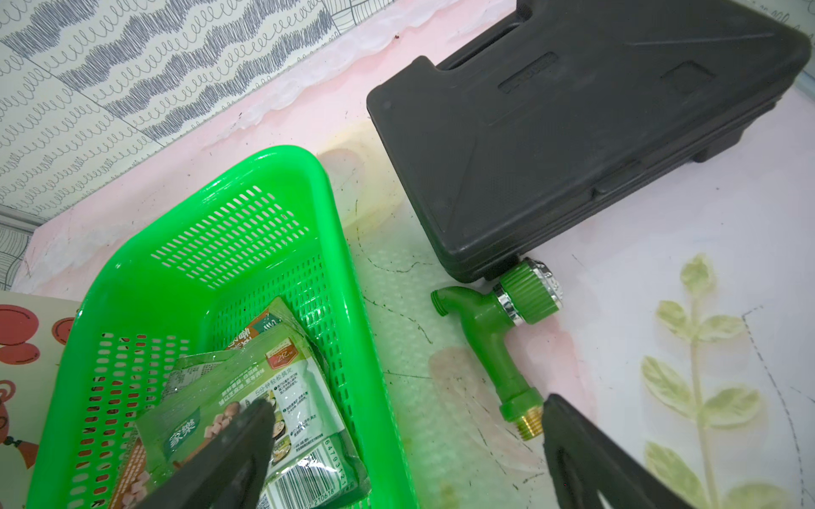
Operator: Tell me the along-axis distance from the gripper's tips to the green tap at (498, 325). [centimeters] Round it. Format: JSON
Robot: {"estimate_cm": 9}
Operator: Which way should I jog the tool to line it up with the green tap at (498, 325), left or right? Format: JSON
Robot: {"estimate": "right"}
